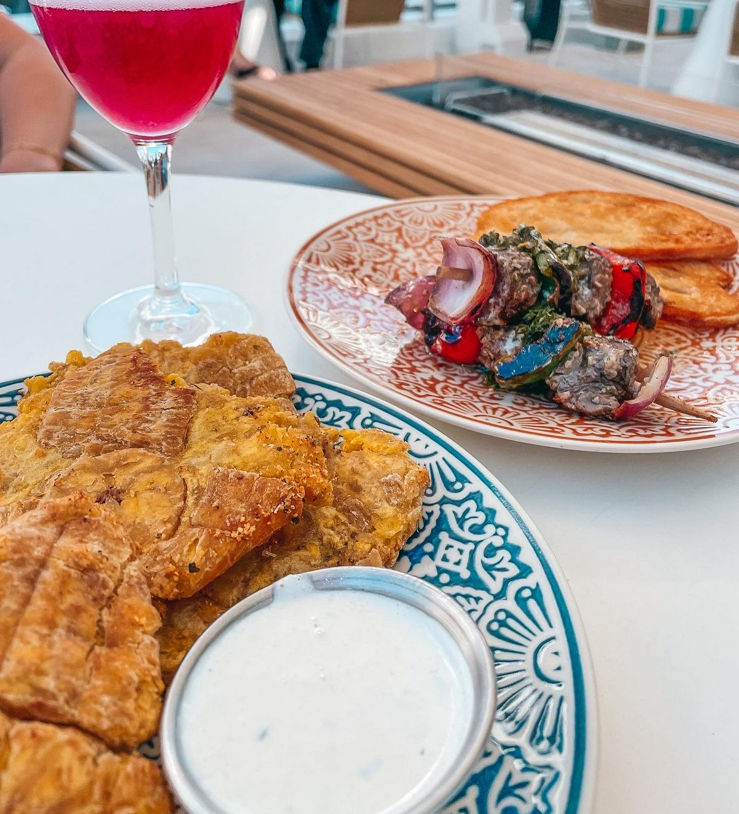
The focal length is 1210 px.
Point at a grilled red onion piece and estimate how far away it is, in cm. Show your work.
Location: (463, 291)
Edges: (449, 324), (475, 241)
Size in pixels = √((475 − 449)² + (324 − 241)²) = 87 px
Real size ≈ 3.9 cm
Distance = focal length × real size / size in pixels = 1210 × 3.9 / 87 = 54.2 cm
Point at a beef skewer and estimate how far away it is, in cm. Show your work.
Location: (544, 320)
Edges: (412, 281), (713, 418)
Size in pixels = √((713 − 412)² + (418 − 281)²) = 331 px
Real size ≈ 14.7 cm
Distance = focal length × real size / size in pixels = 1210 × 14.7 / 331 = 53.7 cm
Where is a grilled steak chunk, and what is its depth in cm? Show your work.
Location: (596, 376)
Edges: (557, 402), (635, 349)
Size in pixels = √((635 − 557)² + (402 − 349)²) = 94 px
Real size ≈ 4.0 cm
Distance = focal length × real size / size in pixels = 1210 × 4.0 / 94 = 51.5 cm
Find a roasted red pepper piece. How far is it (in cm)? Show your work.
Location: (622, 296)
Edges: (621, 339), (623, 257)
Size in pixels = √((623 − 621)² + (339 − 257)²) = 82 px
Real size ≈ 3.8 cm
Distance = focal length × real size / size in pixels = 1210 × 3.8 / 82 = 56.1 cm
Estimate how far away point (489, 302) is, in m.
0.54
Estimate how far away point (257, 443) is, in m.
0.44
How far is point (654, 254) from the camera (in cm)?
66.3
